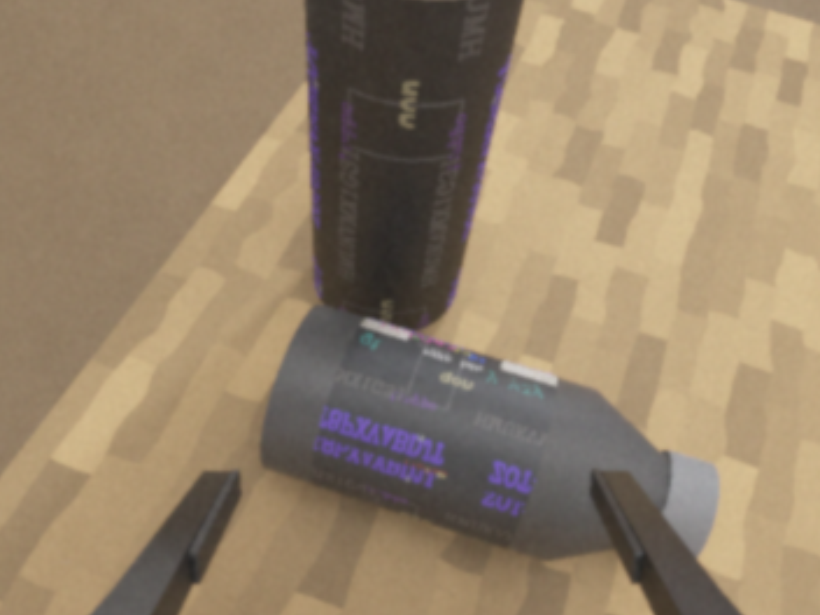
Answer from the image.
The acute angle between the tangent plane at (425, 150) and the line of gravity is 0°.
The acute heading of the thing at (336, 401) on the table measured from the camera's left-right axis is 17°.
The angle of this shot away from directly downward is 37°.
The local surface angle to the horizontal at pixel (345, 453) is 58°.
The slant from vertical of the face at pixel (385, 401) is 70°.
